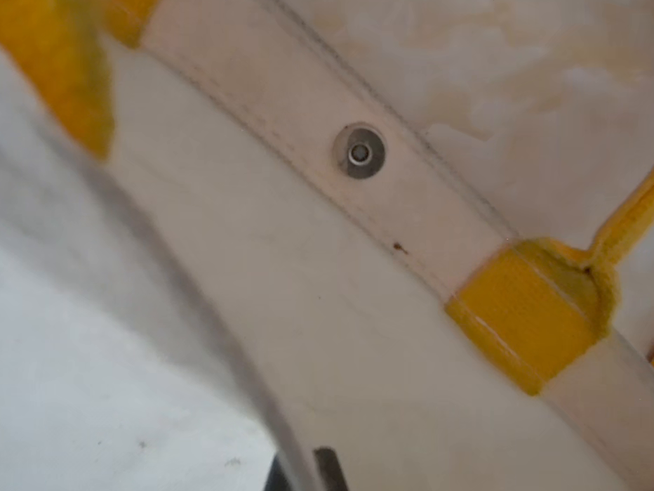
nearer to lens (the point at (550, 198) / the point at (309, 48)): the point at (309, 48)
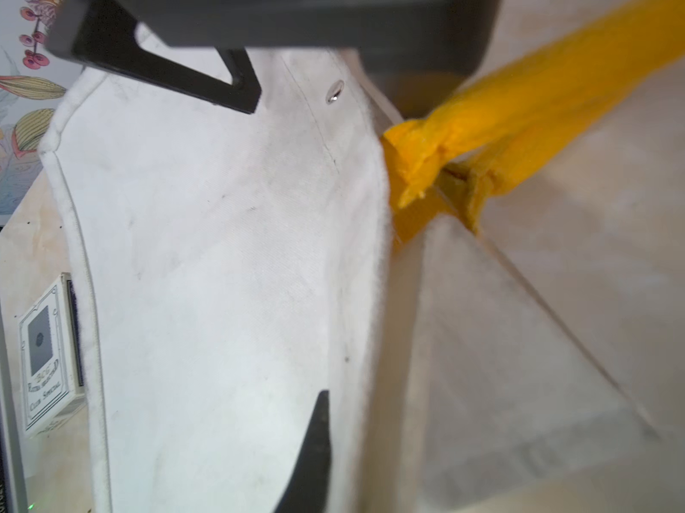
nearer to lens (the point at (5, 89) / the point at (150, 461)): the point at (150, 461)
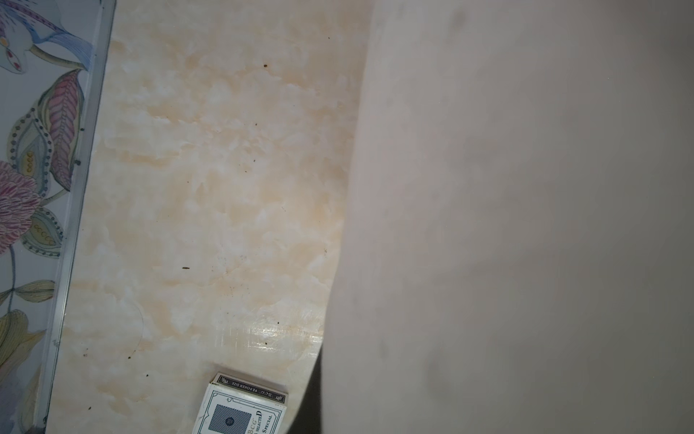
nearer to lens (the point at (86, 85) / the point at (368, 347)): the point at (368, 347)
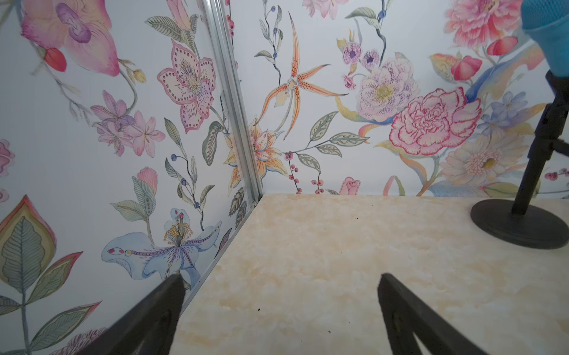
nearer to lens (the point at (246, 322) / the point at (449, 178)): the point at (246, 322)
